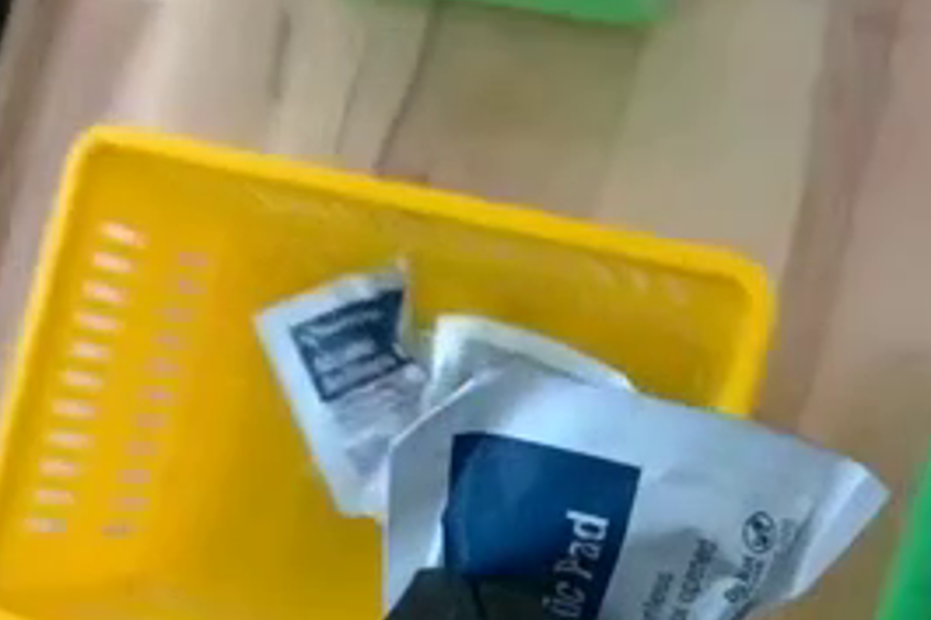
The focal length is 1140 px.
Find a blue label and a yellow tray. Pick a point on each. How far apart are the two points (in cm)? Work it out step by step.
Blue label: pixel (540, 502), depth ≈ 10.9 cm
Yellow tray: pixel (169, 558), depth ≈ 29.7 cm
Gap across the image ≈ 7.6 cm
Depth gap = 29.7 - 10.9 = 18.8 cm
Total distance = √(gap across the image² + depth gap²) = √(7.6² + 18.8²) = 20.3 cm
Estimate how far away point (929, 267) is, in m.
0.243
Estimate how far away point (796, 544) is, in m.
0.107
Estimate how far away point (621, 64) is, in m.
0.269
